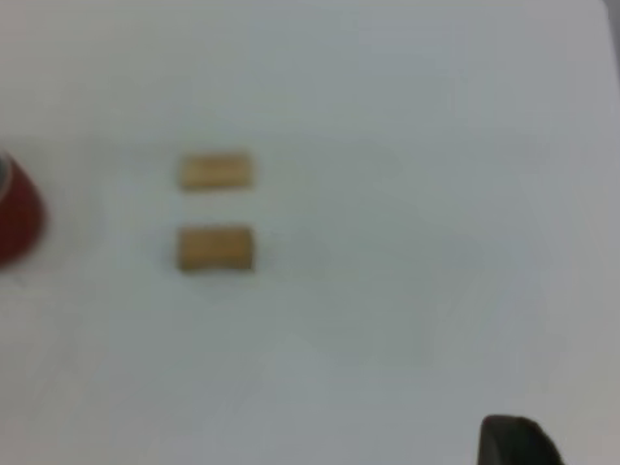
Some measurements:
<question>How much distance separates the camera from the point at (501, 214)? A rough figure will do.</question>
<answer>About 70cm.</answer>
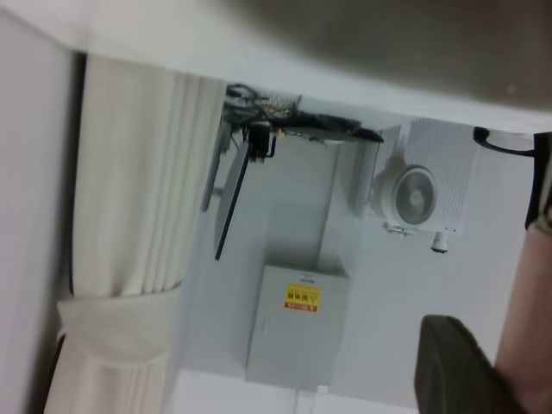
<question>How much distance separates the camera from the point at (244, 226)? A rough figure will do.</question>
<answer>About 301cm.</answer>
